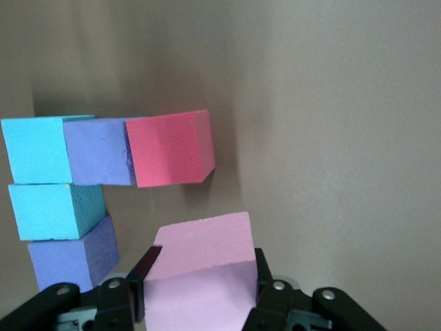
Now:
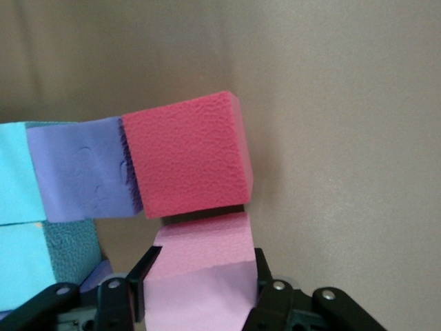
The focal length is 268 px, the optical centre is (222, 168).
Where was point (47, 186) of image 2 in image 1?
[74, 161]
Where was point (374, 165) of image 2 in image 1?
[298, 165]
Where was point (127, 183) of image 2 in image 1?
[126, 164]
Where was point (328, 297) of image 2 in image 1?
on the gripper
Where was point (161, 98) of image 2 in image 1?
[155, 104]
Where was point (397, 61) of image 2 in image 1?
[317, 95]
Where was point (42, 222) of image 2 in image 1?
[69, 184]
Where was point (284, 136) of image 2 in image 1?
[239, 139]
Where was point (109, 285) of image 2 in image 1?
on the gripper
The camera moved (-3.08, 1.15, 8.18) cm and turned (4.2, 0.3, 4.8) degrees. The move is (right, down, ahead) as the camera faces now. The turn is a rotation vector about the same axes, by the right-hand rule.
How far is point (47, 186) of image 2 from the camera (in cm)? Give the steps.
Match in image 1: (74, 161)
Lens distortion: small
Corrected for the turn = (74, 161) rotated by (-4.2, -0.3, -4.8) degrees = (73, 193)
Parallax in x = 73 - 47 = 26 px
Pixels from centre = 73 - 222 = -149 px
Depth = (focal length * move right - pixels from centre * move ahead) / parallax = (268 * (-3.08) - (-149) * 8.18) / 26 = (-825.44 - (-1218.82)) / 26 = 393.38 / 26 = 15.1 cm
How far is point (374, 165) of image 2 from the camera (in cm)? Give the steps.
Match in image 1: (298, 165)
Lens distortion: small
Corrected for the turn = (298, 165) rotated by (-4.2, -0.3, -4.8) degrees = (297, 178)
Parallax in x = 297 - 374 = -77 px
Pixels from centre = 297 - 222 = 75 px
Depth = (focal length * move right - pixels from centre * move ahead) / parallax = (268 * (-3.08) - 75 * 8.18) / (-77) = (-825.44 - 613.5) / (-77) = -1438.94 / (-77) = 18.7 cm
